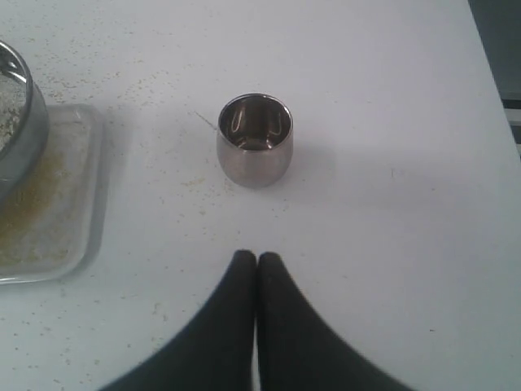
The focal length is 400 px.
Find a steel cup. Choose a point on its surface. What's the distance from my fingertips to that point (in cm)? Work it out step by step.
Where the fingertips would meet: pixel (257, 285), depth ~ 12.0 cm
Steel cup: pixel (254, 139), depth ~ 42.3 cm
Forward = object depth - fingertip depth = 42.3 - 12.0 = 30.3 cm
Right of the fingertips ~ -0.5 cm
Down from the fingertips ~ -7.4 cm
Straight-line distance = sqrt(forward**2 + right**2 + down**2) = sqrt(30.3**2 + (-0.5)**2 + (-7.4)**2) = 31.2 cm
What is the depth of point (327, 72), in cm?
49.9
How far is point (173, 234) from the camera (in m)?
0.389
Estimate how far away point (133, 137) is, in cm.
44.9
